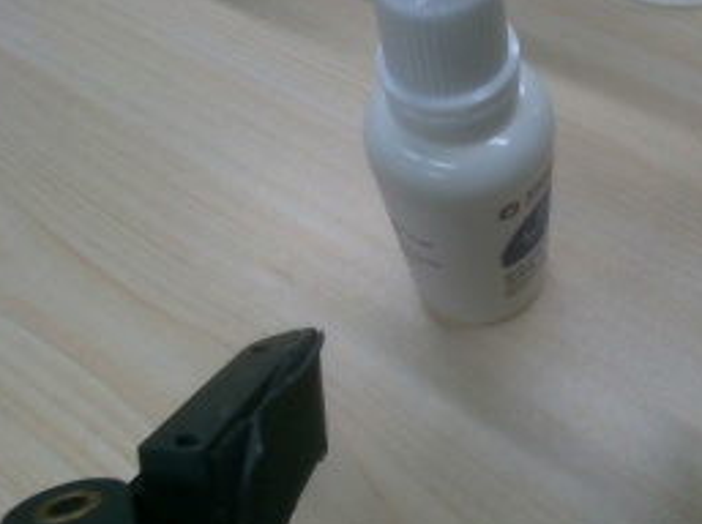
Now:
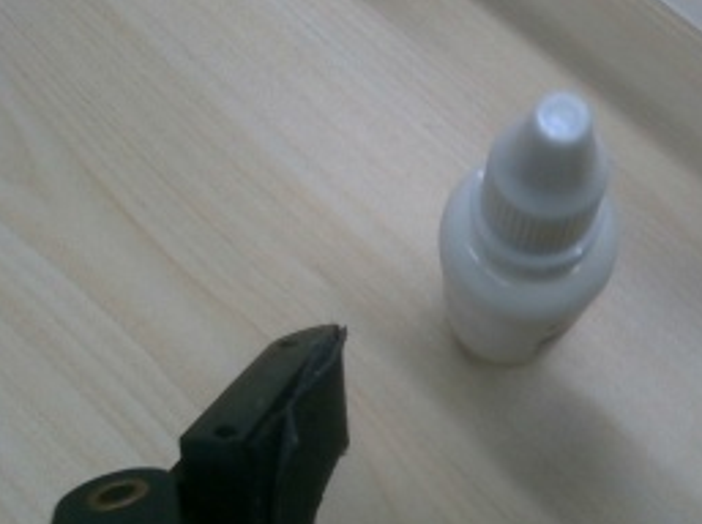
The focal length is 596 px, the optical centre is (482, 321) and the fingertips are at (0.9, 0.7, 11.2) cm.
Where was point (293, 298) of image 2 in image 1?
[257, 305]
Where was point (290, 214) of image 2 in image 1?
[246, 226]
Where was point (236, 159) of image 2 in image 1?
[186, 187]
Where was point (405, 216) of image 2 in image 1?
[359, 205]
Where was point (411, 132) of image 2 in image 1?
[344, 126]
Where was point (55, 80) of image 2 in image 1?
[11, 154]
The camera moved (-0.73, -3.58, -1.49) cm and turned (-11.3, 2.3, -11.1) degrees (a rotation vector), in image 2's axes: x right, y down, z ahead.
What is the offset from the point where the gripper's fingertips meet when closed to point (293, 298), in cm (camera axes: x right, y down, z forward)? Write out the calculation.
In image 1: (257, 305)
Lens distortion: small
Corrected for the turn = (257, 305) rotated by (11.3, -2.3, 11.1) degrees = (241, 136)
Shift in y = 136 − 298 = -162 px
Pixels from centre = 136 − 321 = -185 px
Depth = (focal length × move down − pixels from centre × move ahead) ÷ shift = (596 × (-3.58) − (-185) × (-1.49)) ÷ (-162) = (-2133.68 − 275.65) ÷ (-162) = -2409.33 ÷ (-162) = 14.9 cm
Right of the camera = (x − centre x) × depth ÷ focal length = (293 − 482) × 14.9 ÷ 596 = -4.7 cm
Down from the camera = (y − centre y) × depth ÷ focal length = (298 − 321) × 14.9 ÷ 596 = -0.6 cm
From the fingertips = (right, down, depth) − fingertips = (-4.7, -0.6, 14.9) − (0.9, 0.7, 11.2) = (-5.6, -1.3, 3.7) cm
Is that point where the fingertips would close? no
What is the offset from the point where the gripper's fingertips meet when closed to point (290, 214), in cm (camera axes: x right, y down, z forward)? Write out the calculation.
In image 1: (246, 226)
Lens distortion: small
Corrected for the turn = (246, 226) rotated by (11.3, -2.3, 11.1) degrees = (239, 47)
Shift in y = 47 − 214 = -167 px
Pixels from centre = 47 − 321 = -274 px
Depth = (focal length × move down − pixels from centre × move ahead) ÷ shift = (596 × (-3.58) − (-274) × (-1.49)) ÷ (-167) = (-2133.68 − 408.26) ÷ (-167) = -2541.94 ÷ (-167) = 15.2 cm
Right of the camera = (x − centre x) × depth ÷ focal length = (290 − 482) × 15.2 ÷ 596 = -4.9 cm
Down from the camera = (y − centre y) × depth ÷ focal length = (214 − 321) × 15.2 ÷ 596 = -2.7 cm
From the fingertips = (right, down, depth) − fingertips = (-4.9, -2.7, 15.2) − (0.9, 0.7, 11.2) = (-5.8, -3.4, 4.0) cm
Is that point where the fingertips would close? no
